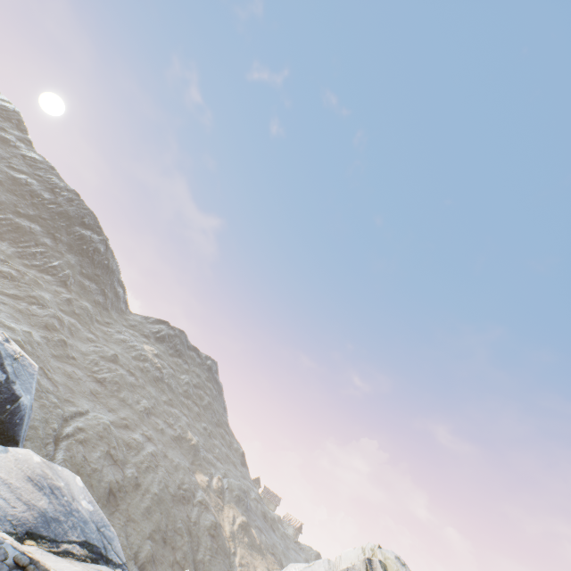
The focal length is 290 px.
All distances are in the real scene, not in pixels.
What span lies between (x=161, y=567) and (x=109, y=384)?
1161 inches

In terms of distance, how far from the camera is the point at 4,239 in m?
57.8

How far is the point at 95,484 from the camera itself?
1063 inches

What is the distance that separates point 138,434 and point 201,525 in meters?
15.4

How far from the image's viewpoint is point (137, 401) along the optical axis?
2051 inches

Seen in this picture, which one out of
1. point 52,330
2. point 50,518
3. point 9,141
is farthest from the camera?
point 9,141

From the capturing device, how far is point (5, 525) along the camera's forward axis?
8.39 metres

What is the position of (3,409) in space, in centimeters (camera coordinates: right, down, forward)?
(-1256, 553, 1270)

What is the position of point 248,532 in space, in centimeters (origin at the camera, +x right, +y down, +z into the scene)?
(-625, 4164, 4819)

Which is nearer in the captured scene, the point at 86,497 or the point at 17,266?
the point at 86,497

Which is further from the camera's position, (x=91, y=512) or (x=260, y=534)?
(x=260, y=534)

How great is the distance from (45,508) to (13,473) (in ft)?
5.64

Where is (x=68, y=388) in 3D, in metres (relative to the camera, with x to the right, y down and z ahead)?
(-28.15, 13.35, 37.00)

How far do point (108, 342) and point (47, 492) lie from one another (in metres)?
63.2

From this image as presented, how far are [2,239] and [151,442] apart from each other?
51.1 m

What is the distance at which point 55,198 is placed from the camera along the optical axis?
7656 cm

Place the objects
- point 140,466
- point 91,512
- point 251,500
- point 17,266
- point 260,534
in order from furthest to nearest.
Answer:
point 251,500 > point 17,266 > point 260,534 > point 140,466 > point 91,512

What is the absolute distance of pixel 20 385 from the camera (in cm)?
1353

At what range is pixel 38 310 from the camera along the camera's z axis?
153 ft

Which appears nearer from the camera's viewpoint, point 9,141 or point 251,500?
point 251,500

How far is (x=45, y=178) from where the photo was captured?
77.4 meters

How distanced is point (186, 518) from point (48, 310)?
130ft

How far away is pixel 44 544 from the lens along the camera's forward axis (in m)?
9.15
